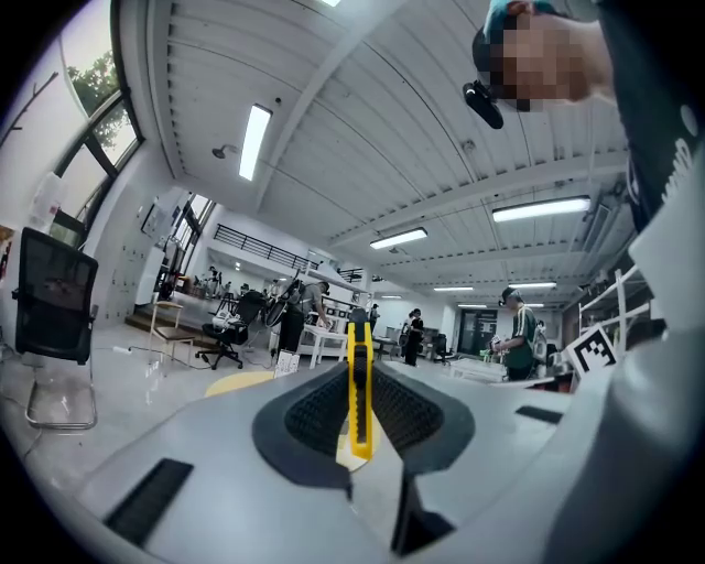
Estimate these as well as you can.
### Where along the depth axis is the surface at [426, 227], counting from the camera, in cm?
292.2 cm

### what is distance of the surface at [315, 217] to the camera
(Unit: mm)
3461 mm

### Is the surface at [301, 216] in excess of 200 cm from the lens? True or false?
true

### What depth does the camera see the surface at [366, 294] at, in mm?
4646 mm

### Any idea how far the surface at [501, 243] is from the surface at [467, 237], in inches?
29.5 in

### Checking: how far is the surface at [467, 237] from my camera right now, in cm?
280.8 cm

